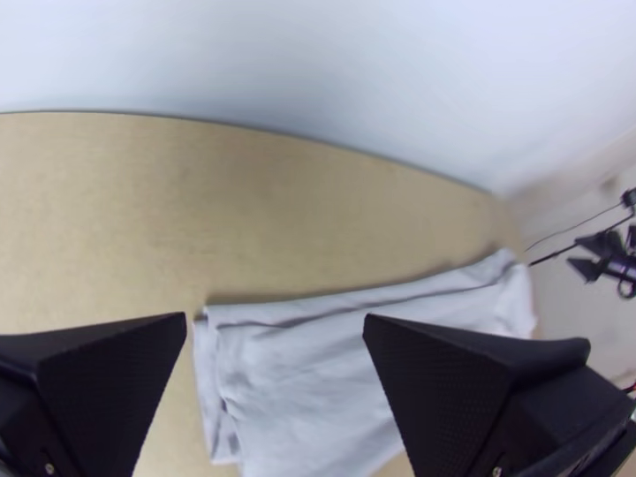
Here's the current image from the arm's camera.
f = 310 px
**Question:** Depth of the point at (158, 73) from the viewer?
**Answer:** 8.9 in

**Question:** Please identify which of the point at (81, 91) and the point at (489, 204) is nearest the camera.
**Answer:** The point at (81, 91)

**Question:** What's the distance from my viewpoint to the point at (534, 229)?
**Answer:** 45.9 in

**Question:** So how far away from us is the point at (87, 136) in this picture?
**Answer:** 8.2 in

